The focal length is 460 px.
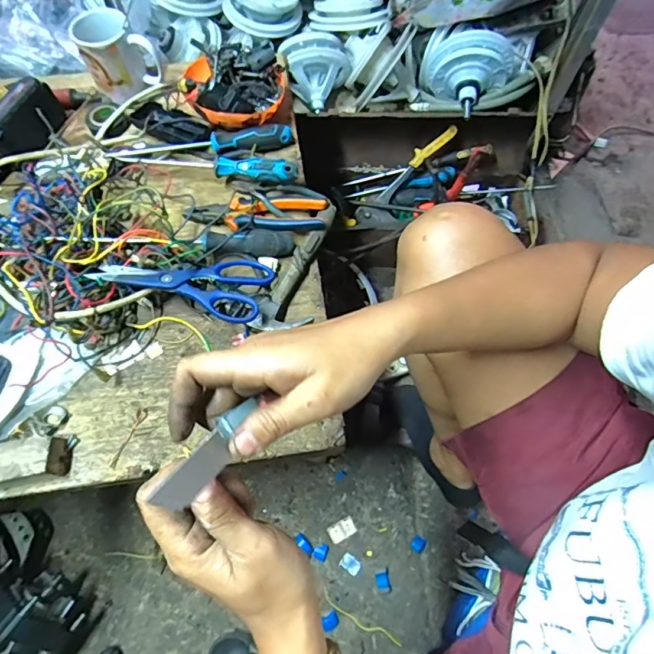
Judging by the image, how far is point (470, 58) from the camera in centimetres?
76.1

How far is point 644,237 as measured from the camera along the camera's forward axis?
104.5 centimetres

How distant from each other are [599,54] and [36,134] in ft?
4.760

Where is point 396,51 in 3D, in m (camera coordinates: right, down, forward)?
(0.120, -0.483, 0.806)

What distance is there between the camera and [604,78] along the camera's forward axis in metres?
1.261

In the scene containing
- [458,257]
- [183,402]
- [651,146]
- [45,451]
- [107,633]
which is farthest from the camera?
[651,146]

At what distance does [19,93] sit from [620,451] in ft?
2.753

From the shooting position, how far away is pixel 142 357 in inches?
21.49

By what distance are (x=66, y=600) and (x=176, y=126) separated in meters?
0.703

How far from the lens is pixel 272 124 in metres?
0.662

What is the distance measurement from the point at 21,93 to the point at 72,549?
2.234ft

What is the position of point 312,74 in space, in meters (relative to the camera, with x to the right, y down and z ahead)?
(-0.027, -0.467, 0.849)

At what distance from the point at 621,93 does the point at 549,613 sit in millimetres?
1404

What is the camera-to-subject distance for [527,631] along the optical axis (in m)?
0.328

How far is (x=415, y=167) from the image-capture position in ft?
2.896

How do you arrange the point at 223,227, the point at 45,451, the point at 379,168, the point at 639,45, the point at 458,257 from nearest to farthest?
the point at 458,257 < the point at 45,451 < the point at 223,227 < the point at 379,168 < the point at 639,45

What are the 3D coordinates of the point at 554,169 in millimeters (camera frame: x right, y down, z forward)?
(542, -376, 1106)

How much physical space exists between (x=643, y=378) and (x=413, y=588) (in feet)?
1.874

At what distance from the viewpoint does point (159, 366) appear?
1.779ft

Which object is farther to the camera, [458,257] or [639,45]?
[639,45]

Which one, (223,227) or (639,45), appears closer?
(223,227)

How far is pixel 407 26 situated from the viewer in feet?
2.617

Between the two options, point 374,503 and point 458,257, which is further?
point 374,503
